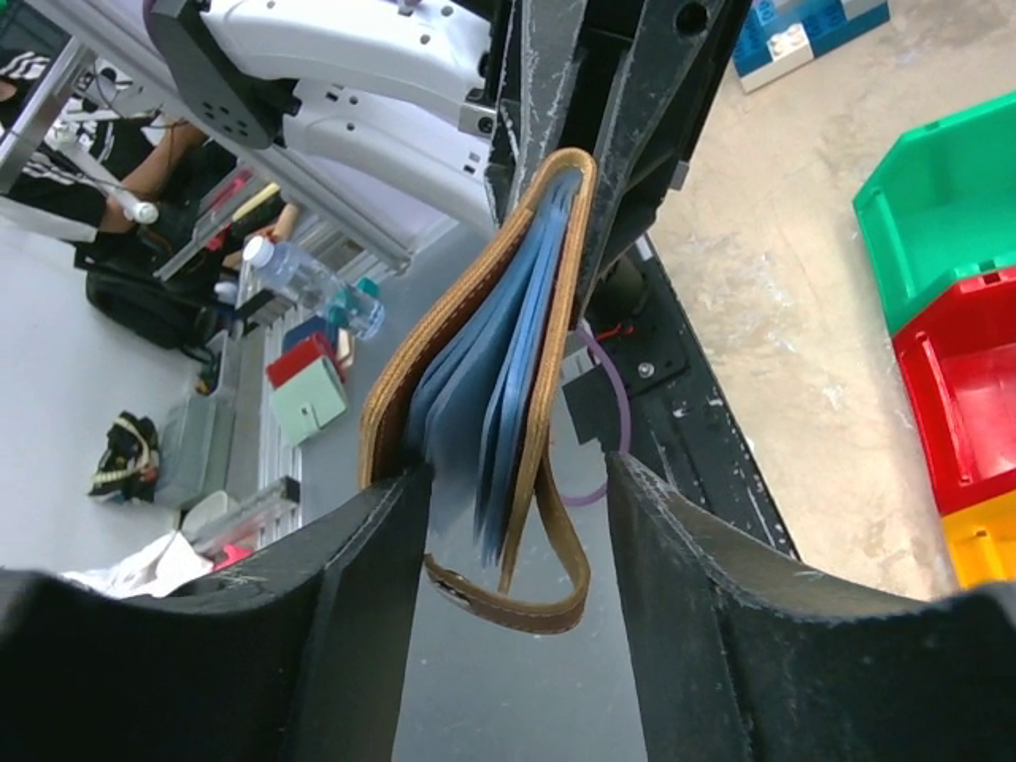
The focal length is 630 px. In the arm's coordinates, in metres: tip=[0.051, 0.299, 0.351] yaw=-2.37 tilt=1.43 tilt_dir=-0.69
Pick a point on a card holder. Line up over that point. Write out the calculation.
Card holder: pixel (461, 400)
Where the gripper would land: (514, 465)
Error right in the picture: about 0.012 m (as if seen from straight overhead; perspective puts the point's pixel left of the landing spot)
Error up in the picture: about -0.002 m
Picture right, in the arm's axes = (cos(yaw), sin(yaw)) = (cos(-2.37), sin(-2.37)) = (-0.717, -0.697)
Picture up, in the arm's axes = (-sin(yaw), cos(yaw)) = (0.697, -0.717)
Move = error right * picture right + error up * picture up = 0.012 * (-0.717, -0.697) + (-0.002) * (0.697, -0.717) = (-0.010, -0.007) m
New position = tip + move = (0.051, 0.299) + (-0.010, -0.007) = (0.041, 0.292) m
Length of the move = sqrt((-0.010)^2 + (-0.007)^2) = 0.012 m
Lined up already (within 0.02 m)? 0.012 < 0.02, so yes
